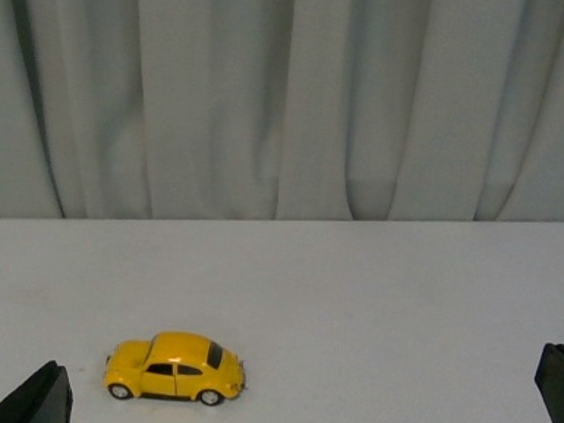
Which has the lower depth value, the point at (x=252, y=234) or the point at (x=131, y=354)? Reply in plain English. Measured from the camera, the closer of the point at (x=252, y=234) and the point at (x=131, y=354) is the point at (x=131, y=354).
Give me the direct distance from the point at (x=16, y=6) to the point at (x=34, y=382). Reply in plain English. Measured point to point, the point at (x=16, y=6) and the point at (x=34, y=382) are 0.542 m apart.
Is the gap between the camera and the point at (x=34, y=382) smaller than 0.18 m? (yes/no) yes
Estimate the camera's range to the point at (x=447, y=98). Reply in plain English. The point at (x=447, y=98) lies at roughly 0.598 m from the camera.
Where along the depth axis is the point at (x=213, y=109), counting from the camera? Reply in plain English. The distance between the lens and the point at (x=213, y=109) is 0.583 m.
